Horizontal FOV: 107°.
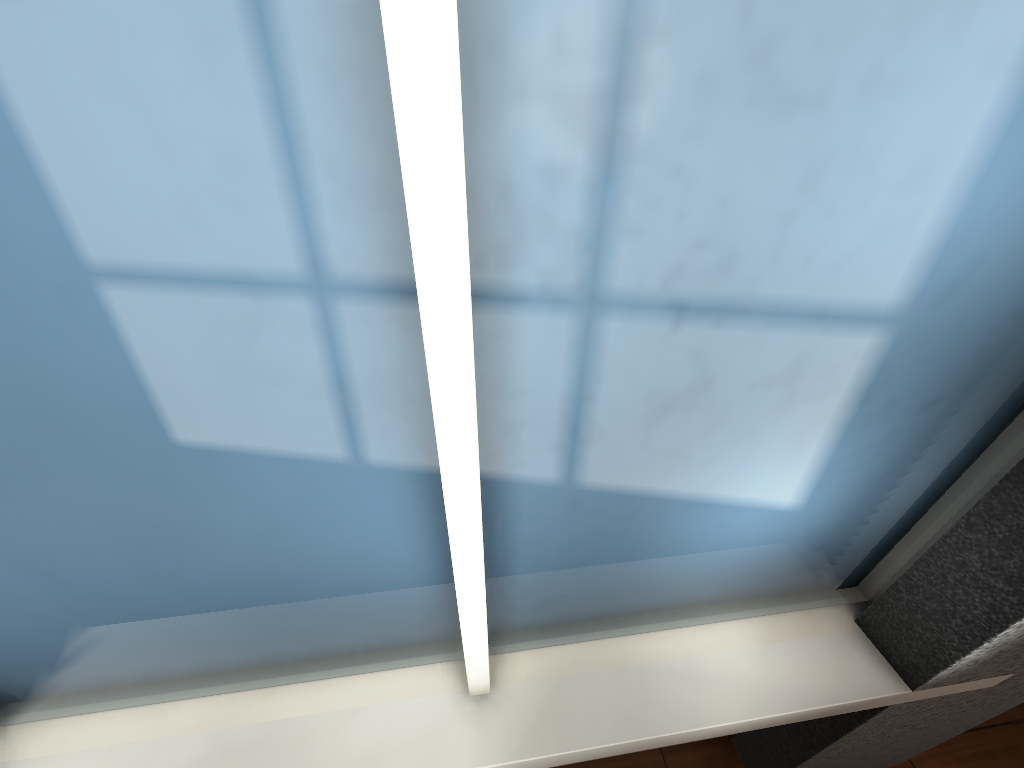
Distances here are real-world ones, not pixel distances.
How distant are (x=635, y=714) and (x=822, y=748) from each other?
1.505 ft

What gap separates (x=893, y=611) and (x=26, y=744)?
111.9cm

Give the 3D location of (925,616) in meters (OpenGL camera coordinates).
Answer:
(0.532, -0.299, -0.490)

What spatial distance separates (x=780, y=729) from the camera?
74.6 centimetres

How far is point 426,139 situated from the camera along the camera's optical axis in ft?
0.532

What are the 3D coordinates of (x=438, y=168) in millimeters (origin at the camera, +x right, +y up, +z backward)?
(-33, 95, -168)

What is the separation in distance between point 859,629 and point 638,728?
38.4 cm

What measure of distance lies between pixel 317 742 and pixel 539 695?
27.6 centimetres

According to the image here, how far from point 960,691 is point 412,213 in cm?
94.1

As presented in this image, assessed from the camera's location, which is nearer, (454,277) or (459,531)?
(454,277)

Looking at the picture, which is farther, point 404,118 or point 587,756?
point 587,756

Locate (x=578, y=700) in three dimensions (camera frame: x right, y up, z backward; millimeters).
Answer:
(87, -414, -499)

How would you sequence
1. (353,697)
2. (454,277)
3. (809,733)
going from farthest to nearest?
1. (809,733)
2. (353,697)
3. (454,277)

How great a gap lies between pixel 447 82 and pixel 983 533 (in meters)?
0.686

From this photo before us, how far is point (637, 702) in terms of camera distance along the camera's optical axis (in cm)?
49.8

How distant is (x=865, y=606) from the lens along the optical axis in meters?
0.603

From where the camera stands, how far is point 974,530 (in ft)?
1.433

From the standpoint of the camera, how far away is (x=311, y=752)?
0.454m

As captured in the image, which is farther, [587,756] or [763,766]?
[763,766]

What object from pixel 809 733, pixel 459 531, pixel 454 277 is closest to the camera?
pixel 454 277

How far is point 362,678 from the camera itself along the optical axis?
1.692 ft

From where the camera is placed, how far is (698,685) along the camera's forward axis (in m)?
0.514

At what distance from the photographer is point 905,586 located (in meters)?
0.511
